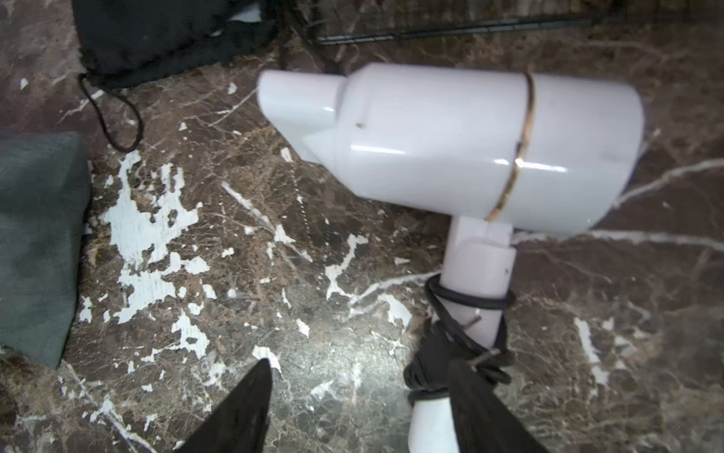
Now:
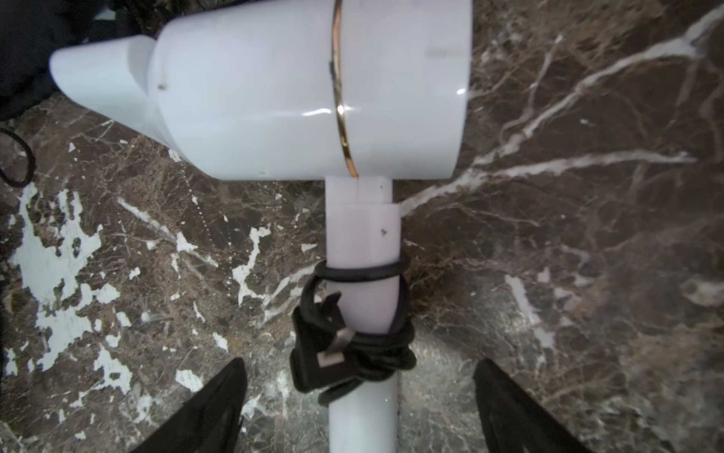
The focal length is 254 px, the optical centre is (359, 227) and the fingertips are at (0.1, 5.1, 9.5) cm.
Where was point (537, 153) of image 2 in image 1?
[621, 222]
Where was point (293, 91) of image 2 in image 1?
[474, 149]
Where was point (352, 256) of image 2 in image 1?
[474, 286]
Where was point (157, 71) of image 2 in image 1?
[359, 111]
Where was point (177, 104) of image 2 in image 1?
[369, 140]
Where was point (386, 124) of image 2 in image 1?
[545, 194]
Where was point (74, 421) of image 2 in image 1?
[143, 374]
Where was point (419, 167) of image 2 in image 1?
[549, 226]
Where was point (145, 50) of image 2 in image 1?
[342, 85]
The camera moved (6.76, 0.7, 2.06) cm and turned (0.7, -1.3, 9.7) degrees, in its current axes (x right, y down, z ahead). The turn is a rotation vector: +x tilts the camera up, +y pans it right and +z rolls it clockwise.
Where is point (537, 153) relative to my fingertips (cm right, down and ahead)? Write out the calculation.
Same point in image 1: (621, 222)
Lens distortion: small
Without the rotation = (621, 222) rotated by (-0.7, 1.3, -9.7) degrees = (628, 179)
Disparity in x = 628 − 537 = 91 px
Pixels from centre = 628 − 359 = 269 px
Depth = (focal length × move right − pixels from centre × move ahead) ÷ disparity = (254 × 6.76 − 269 × 2.06) ÷ 91 = (1717.04 − 554.14) ÷ 91 = 1162.9 ÷ 91 = 12.8 cm
Right of the camera ≈ 9.0 cm
Down from the camera ≈ -3.5 cm
From the fingertips = (right, down, depth) − fingertips = (9.0, -3.5, 12.8) − (0.1, 5.1, 9.5) = (8.9, -8.6, 3.3) cm
Is that point where the fingertips would close? no
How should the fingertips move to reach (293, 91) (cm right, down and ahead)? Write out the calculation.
Same point in image 1: (474, 149)
Lens distortion: small
Without the rotation = (474, 149) rotated by (-0.7, 1.3, -9.7) degrees = (466, 133)
Disparity in x = 466 − 293 = 173 px
Pixels from centre = 466 − 359 = 107 px
Depth = (focal length × move right − pixels from centre × move ahead) ÷ disparity = (254 × 6.76 − 107 × 2.06) ÷ 173 = (1717.04 − 220.42) ÷ 173 = 1496.62 ÷ 173 = 8.7 cm
Right of the camera ≈ -2.2 cm
Down from the camera ≈ -4.3 cm
From the fingertips = (right, down, depth) − fingertips = (-2.2, -4.3, 8.7) − (0.1, 5.1, 9.5) = (-2.3, -9.4, -0.8) cm
Is that point where the fingertips would close? no
